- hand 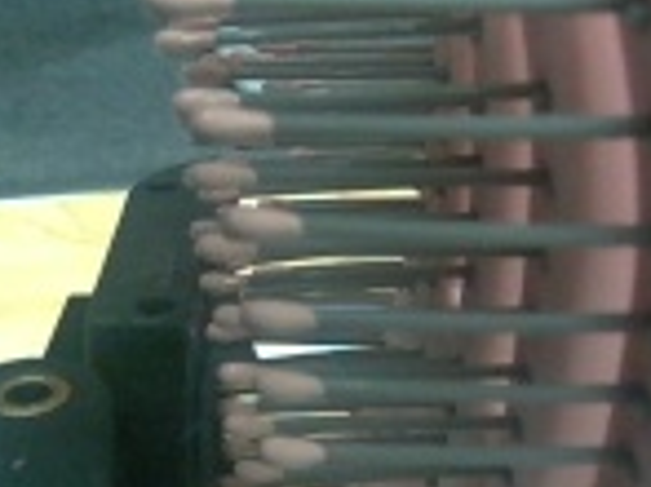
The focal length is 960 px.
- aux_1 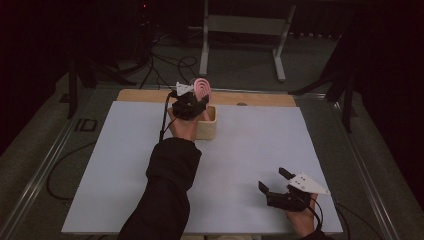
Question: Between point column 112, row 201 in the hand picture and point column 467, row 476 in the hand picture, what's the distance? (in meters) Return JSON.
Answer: {"estimate_m": 0.350}

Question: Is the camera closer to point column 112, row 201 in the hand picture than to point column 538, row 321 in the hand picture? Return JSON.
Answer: {"estimate": false}

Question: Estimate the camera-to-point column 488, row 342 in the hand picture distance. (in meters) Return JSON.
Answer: {"estimate_m": 0.067}

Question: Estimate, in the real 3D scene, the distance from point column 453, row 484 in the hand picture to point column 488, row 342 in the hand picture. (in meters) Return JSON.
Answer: {"estimate_m": 0.012}

